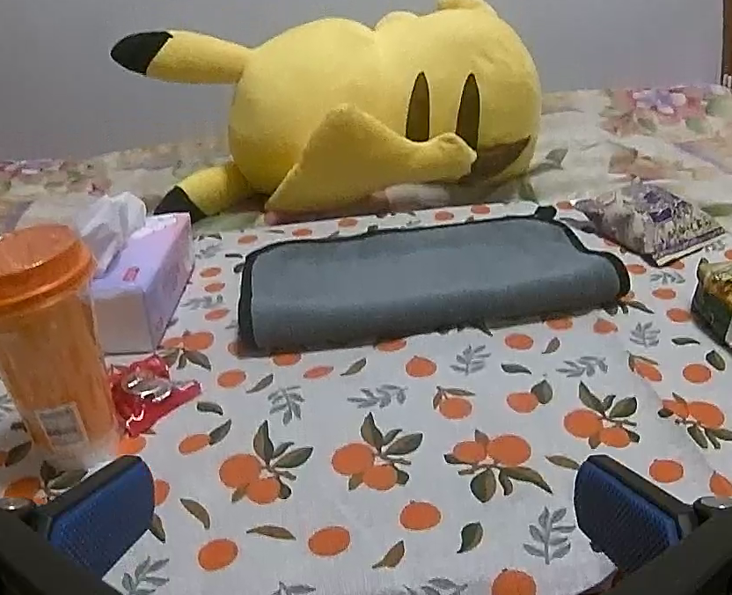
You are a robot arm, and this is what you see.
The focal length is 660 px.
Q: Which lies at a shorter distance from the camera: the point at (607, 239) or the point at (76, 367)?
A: The point at (76, 367) is closer to the camera.
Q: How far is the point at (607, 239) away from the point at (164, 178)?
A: Best guess: 25.5 in.
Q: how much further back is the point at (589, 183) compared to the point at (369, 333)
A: It's 12.7 in farther away.
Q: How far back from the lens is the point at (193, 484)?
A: Maybe 13.9 in.
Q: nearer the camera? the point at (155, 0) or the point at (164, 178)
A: Pretty sure it's the point at (164, 178).
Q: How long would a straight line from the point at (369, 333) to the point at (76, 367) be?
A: Roughly 8.4 in.
